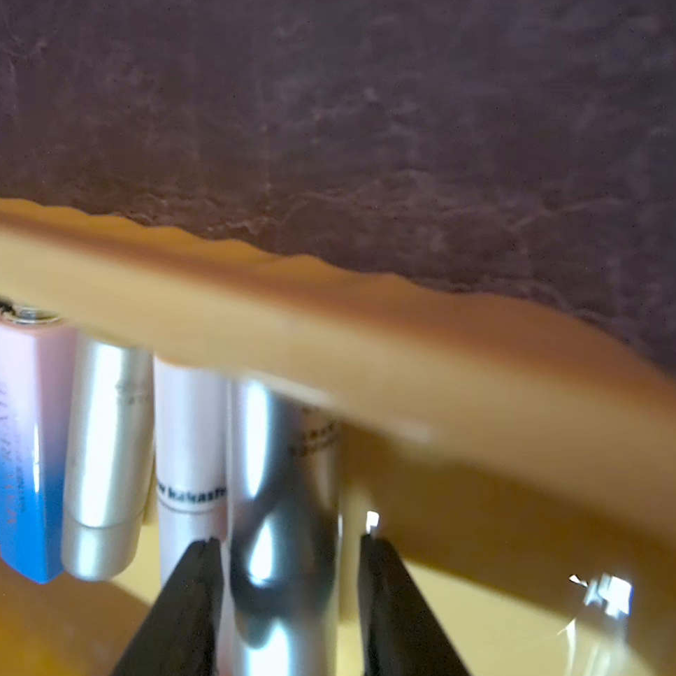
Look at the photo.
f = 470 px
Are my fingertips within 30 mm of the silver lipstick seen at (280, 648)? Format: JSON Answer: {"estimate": true}
